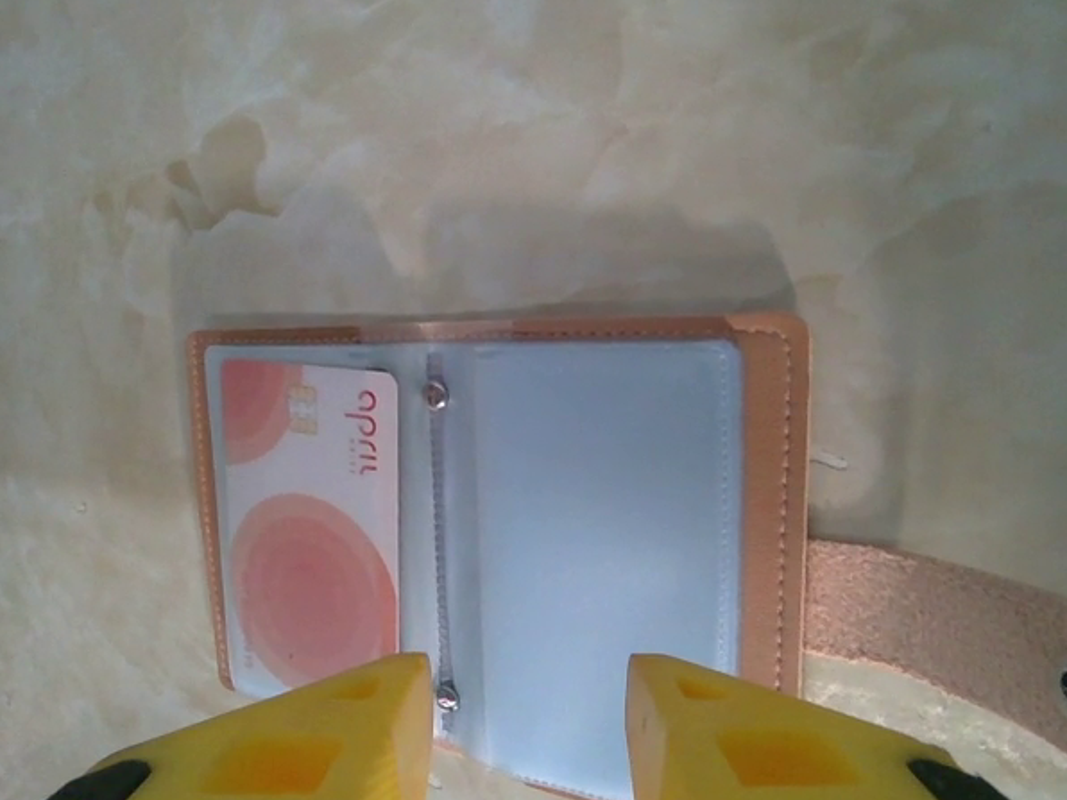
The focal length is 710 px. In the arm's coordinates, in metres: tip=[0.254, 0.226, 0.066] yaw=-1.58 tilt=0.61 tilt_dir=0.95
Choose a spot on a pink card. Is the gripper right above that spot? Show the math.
Pink card: pixel (308, 505)
Going straight down, the gripper lands at: (653, 581)
Gap right in the image ≈ -0.086 m
Gap up in the image ≈ 0.006 m
Image right, in the arm's axes = (cos(yaw), sin(yaw)) = (cos(-1.58), sin(-1.58)) = (-0.009, -1.000)
Image up, in the arm's axes = (-sin(yaw), cos(yaw)) = (1.000, -0.009)
Move = gap right · image right + gap up · image up = -0.086 · (-0.009, -1.000) + 0.006 · (1.000, -0.009) = (0.007, 0.086) m
Goal = tip + move = (0.254, 0.226) + (0.007, 0.086) = (0.261, 0.312) m
Length of the move = √(0.007² + 0.086²) = 0.086 m
Lined up (within 0.02 m)? 0.086 ≥ 0.02, so no
